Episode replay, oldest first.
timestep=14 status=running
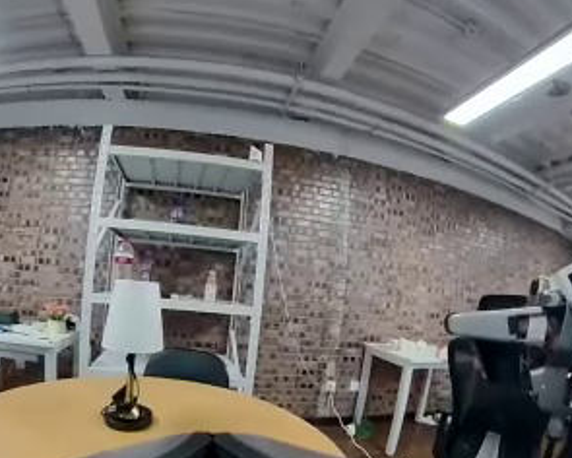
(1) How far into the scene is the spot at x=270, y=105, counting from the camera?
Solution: 2.3 metres
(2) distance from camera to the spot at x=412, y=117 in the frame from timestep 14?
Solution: 2.4 metres
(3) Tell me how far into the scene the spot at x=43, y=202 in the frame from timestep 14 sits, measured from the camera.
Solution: 1.8 metres
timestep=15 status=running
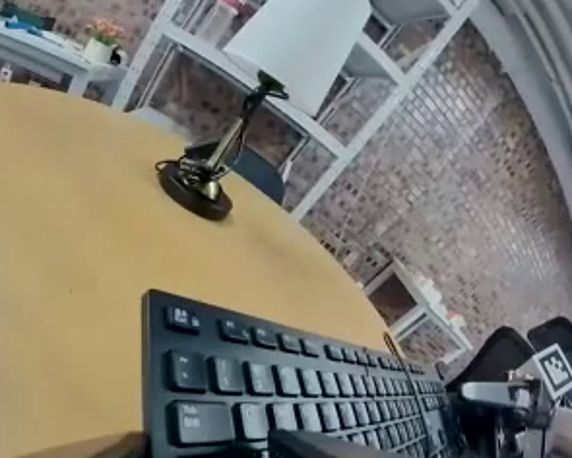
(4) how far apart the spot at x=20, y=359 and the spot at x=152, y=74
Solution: 1.8 metres
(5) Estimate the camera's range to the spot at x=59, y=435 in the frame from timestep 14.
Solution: 0.4 metres
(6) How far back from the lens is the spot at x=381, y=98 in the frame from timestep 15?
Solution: 1.9 metres
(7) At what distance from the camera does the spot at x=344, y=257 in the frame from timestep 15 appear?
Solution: 2.4 metres
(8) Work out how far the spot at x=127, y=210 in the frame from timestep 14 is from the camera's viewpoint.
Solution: 2.0 metres
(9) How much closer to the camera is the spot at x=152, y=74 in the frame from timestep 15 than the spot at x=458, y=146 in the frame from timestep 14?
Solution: 1.2 metres
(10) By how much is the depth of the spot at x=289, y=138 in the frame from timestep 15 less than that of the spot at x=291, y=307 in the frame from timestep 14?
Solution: 0.4 metres
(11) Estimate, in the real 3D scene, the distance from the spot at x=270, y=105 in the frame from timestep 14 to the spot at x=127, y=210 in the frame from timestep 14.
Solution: 1.4 metres
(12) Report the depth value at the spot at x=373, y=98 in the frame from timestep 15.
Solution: 1.9 metres
